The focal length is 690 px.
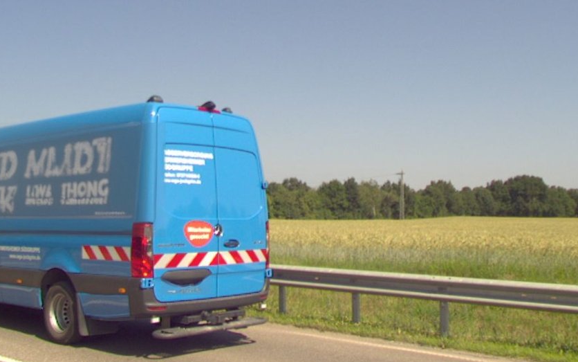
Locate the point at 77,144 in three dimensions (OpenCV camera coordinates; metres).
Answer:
(-2.31, -0.39, 7.47)

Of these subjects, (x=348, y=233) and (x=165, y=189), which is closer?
(x=165, y=189)

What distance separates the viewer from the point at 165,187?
254 inches

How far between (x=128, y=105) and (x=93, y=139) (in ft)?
2.08

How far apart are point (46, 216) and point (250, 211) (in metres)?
2.55

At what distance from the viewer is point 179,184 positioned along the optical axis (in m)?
6.39

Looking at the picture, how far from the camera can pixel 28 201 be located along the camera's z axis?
804cm

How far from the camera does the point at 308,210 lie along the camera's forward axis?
24.9 feet

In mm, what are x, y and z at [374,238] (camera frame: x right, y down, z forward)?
(1115, 729, 9090)

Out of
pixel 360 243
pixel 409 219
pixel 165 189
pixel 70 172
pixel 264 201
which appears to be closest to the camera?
pixel 165 189

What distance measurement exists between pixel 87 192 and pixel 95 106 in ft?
2.97

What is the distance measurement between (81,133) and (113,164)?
28.7 inches

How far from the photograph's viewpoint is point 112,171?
23.0ft

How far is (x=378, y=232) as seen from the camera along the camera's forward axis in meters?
9.04

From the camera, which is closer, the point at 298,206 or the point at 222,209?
the point at 222,209

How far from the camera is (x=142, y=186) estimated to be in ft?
21.9

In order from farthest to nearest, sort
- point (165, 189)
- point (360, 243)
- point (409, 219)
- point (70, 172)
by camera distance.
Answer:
point (409, 219), point (360, 243), point (70, 172), point (165, 189)

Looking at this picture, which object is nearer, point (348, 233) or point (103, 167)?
point (103, 167)

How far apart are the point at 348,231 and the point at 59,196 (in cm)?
377

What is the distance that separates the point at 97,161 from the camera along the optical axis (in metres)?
7.15

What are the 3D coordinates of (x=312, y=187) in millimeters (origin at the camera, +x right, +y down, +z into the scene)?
(245, 65, 7439)

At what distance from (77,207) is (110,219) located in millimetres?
408

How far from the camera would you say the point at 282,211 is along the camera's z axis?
7.16 meters
